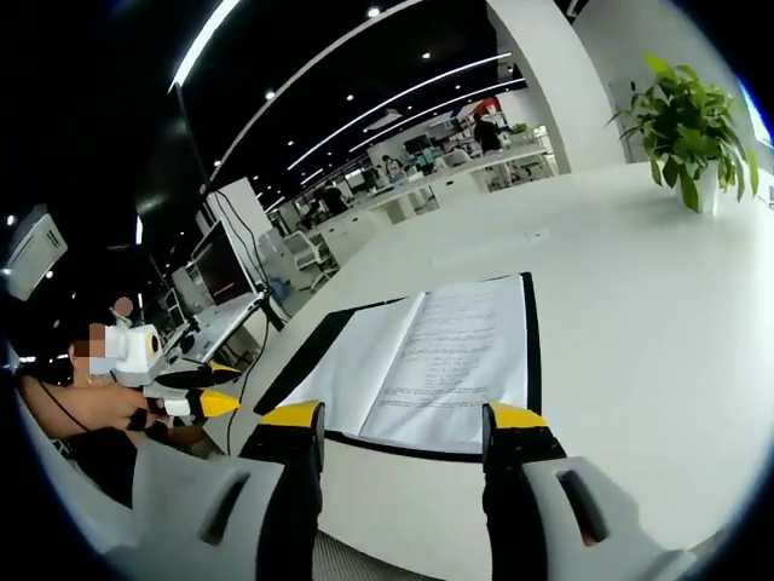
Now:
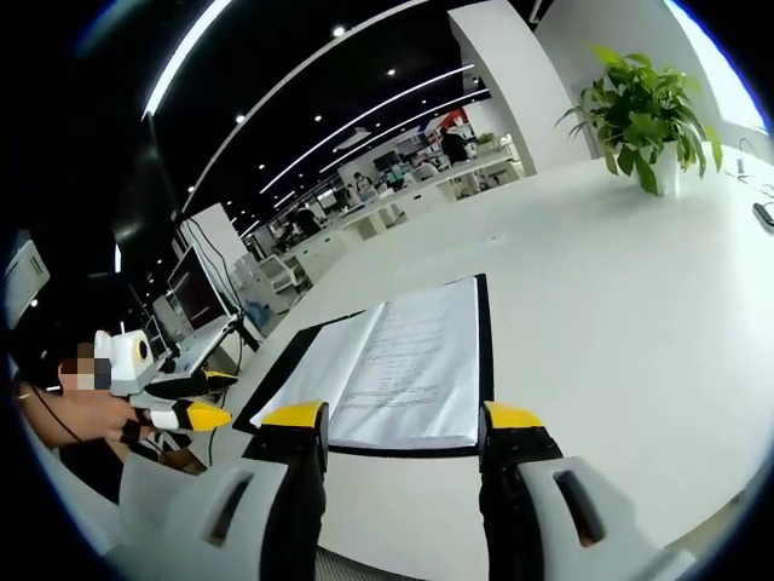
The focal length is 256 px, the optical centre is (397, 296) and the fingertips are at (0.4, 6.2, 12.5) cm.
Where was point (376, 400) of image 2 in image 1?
[420, 398]
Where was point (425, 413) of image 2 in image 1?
[473, 416]
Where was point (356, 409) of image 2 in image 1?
[397, 407]
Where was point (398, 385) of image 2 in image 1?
[444, 384]
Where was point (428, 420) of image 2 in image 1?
[478, 424]
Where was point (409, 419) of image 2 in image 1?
[456, 421]
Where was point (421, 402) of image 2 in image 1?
[469, 404]
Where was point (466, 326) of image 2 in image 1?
[514, 326]
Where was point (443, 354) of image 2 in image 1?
[492, 354]
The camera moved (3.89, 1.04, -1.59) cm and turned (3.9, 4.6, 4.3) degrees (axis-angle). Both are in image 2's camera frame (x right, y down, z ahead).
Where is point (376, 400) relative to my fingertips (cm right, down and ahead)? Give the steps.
In image 1: (420, 398)
Lens distortion: too large to triangulate
Estimated depth ≈ 28.6 cm
Right of the camera ≈ -2.4 cm
Down from the camera ≈ 12.4 cm
Offset = (right, down, depth) - fingertips = (-2.4, 12.4, 28.6) - (0.4, 6.2, 12.5) = (-2.8, 6.2, 16.1) cm
Between the fingers? no
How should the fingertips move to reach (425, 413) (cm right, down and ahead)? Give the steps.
In image 1: (473, 416)
Lens distortion: too large to triangulate
Estimated depth ≈ 23.6 cm
Right of the camera ≈ 2.8 cm
Down from the camera ≈ 11.7 cm
Offset = (right, down, depth) - fingertips = (2.8, 11.7, 23.6) - (0.4, 6.2, 12.5) = (2.4, 5.5, 11.1) cm
Between the fingers? no
